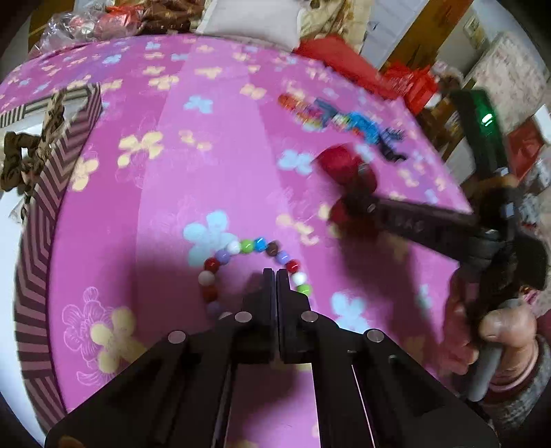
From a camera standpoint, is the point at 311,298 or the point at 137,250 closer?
the point at 137,250

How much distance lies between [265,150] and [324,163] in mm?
65

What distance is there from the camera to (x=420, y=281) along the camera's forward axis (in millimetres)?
194

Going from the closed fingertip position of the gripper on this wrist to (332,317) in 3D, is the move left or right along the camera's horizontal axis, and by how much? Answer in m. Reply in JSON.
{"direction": "right", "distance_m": 0.043}

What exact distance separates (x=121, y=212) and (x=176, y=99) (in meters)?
0.159

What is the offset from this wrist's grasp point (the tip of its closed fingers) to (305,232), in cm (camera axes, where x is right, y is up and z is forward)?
(2.7, 2.9, 3.8)

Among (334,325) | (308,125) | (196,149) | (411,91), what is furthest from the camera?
(411,91)

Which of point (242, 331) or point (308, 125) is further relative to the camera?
point (308, 125)

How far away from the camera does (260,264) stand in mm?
141

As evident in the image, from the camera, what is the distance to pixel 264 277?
110mm

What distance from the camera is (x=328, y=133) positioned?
0.267 m

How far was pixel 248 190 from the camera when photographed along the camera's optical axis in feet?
0.550

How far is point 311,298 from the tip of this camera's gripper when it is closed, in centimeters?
3.4

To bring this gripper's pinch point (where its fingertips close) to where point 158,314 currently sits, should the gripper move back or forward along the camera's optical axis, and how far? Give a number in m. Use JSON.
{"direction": "back", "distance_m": 0.029}

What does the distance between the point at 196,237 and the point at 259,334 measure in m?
0.083

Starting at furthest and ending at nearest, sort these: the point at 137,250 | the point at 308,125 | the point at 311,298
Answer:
the point at 308,125 → the point at 311,298 → the point at 137,250

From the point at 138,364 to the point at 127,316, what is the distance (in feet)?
0.204

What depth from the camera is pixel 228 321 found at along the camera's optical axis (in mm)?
75

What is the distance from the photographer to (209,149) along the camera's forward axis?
17.6cm

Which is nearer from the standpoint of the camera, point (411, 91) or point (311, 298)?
point (311, 298)

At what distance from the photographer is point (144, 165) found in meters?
0.144

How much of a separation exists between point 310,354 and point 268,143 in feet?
0.633

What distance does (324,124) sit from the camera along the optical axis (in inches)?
10.76

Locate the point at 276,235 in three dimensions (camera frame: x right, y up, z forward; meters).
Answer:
(0.003, -0.007, 0.157)

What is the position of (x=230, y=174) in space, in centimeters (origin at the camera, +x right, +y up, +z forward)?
(-3.5, 4.2, 17.0)

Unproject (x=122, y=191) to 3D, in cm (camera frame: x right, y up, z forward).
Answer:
(-11.1, 2.5, 12.7)

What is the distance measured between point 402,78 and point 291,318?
145.8 centimetres
